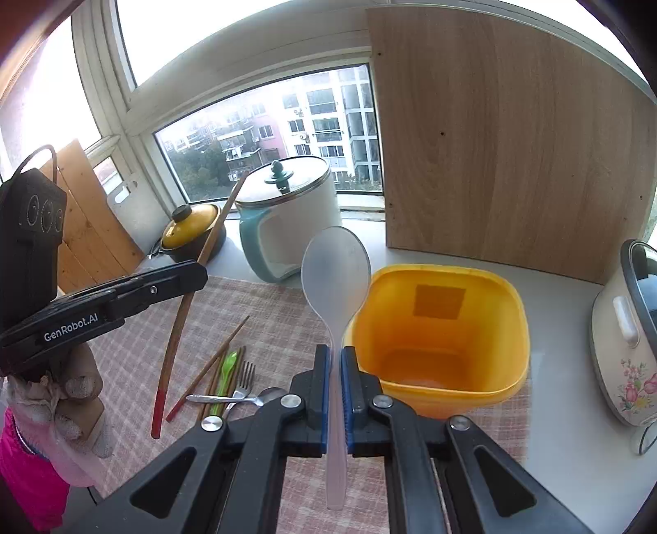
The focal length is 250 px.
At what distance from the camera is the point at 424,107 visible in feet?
0.871

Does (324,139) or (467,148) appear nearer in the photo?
(467,148)

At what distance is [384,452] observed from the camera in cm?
6.4

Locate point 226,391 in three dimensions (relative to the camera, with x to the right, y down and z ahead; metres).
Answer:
(-0.145, 0.148, 0.312)

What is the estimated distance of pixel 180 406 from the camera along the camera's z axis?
0.304 m

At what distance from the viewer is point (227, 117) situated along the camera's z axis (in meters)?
0.463

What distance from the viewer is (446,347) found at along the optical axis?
0.951 ft

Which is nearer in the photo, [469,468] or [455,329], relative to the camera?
[469,468]

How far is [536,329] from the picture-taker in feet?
0.922

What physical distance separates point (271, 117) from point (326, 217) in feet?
0.958

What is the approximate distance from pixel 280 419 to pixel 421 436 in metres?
0.043

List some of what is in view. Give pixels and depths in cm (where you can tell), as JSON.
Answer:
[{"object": "translucent spoon", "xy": [335, 271], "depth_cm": 12.9}, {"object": "yellow bin", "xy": [509, 382]}]

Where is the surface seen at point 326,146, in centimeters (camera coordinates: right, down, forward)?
(-0.9, -29.8, 48.0)

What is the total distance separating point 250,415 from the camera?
0.946ft

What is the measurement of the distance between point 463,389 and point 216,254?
1.783ft

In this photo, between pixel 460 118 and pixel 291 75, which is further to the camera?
pixel 291 75

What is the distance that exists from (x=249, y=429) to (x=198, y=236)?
488 millimetres

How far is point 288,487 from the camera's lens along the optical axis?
0.220 m
